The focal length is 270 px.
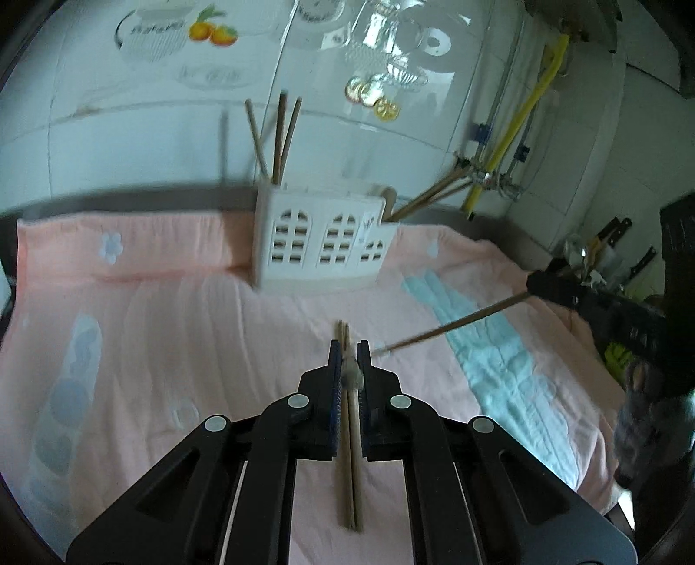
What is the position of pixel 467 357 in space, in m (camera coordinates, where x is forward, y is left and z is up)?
(0.333, -0.161, -0.106)

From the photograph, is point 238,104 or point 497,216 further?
point 497,216

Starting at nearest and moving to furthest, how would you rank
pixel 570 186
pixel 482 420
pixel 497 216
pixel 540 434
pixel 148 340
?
pixel 482 420
pixel 148 340
pixel 540 434
pixel 570 186
pixel 497 216

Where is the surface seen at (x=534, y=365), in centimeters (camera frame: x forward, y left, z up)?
(35.1, -30.5, -14.0)

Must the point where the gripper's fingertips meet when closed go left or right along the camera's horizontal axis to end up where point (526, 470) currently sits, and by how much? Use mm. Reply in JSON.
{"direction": "right", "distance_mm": 45}

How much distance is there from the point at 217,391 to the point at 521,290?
593 millimetres

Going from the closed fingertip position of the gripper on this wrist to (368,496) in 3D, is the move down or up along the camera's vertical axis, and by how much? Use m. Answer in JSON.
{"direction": "down", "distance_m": 0.143}

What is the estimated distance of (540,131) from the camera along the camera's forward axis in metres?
0.498

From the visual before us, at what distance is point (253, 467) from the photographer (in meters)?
0.051

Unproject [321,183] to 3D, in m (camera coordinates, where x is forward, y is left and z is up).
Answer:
(0.343, 0.039, 0.131)

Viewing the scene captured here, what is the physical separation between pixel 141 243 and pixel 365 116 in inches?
14.12

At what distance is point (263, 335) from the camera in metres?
0.280

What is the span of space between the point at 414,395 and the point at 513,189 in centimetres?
49.0

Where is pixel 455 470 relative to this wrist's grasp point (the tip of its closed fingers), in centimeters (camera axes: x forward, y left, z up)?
(-8.2, -2.5, -1.1)

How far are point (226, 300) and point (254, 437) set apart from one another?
272 mm

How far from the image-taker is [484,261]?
22.38 inches

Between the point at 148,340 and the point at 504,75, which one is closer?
the point at 148,340

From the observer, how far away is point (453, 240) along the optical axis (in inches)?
20.98

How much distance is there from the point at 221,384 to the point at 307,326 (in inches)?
4.94

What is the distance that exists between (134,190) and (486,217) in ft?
2.291

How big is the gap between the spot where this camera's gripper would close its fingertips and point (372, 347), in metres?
0.189

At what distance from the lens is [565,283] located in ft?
0.430

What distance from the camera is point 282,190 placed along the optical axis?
263mm

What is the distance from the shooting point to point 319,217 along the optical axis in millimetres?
298

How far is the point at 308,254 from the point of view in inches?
12.84

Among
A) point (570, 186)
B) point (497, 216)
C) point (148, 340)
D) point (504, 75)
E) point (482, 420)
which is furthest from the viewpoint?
point (497, 216)

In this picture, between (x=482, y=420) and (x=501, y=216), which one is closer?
(x=482, y=420)
